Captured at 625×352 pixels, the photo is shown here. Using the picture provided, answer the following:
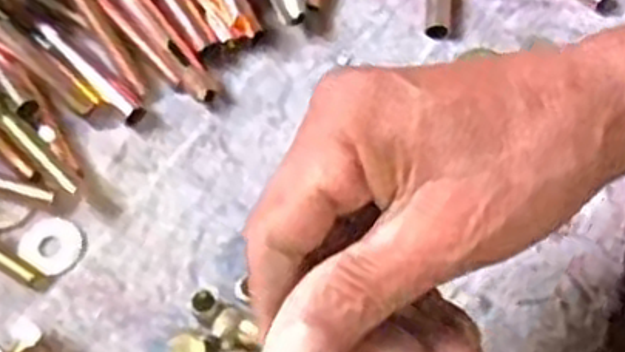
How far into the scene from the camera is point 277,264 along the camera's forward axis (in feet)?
0.960

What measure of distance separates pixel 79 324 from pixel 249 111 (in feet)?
0.377

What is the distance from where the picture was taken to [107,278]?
42.0 cm

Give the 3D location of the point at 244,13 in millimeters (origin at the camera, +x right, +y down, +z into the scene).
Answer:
(-31, -74, 461)

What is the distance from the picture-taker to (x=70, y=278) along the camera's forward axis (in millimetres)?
422

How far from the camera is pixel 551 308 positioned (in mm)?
383

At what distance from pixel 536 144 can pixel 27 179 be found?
0.800 ft

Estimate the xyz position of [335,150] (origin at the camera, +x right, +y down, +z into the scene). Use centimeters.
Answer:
(0.6, -0.7, 28.0)

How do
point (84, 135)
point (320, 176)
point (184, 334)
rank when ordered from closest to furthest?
point (320, 176) → point (184, 334) → point (84, 135)

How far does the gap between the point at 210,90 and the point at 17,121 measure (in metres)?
0.081

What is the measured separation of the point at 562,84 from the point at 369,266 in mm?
74

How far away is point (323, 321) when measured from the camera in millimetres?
283

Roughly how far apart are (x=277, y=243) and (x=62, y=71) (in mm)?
206

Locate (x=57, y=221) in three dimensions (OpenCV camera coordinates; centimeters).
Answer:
(-10.5, 1.9, 43.4)

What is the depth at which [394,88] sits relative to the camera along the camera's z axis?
28.0cm

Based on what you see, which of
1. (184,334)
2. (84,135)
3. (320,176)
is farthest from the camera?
(84,135)

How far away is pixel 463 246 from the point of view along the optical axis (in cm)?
27.4

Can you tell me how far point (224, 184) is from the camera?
436mm

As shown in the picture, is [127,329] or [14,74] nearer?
[127,329]

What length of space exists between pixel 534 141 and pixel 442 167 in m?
0.027

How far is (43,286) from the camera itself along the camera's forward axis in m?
0.420

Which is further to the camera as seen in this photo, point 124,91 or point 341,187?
point 124,91

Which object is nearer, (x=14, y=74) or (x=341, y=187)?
(x=341, y=187)
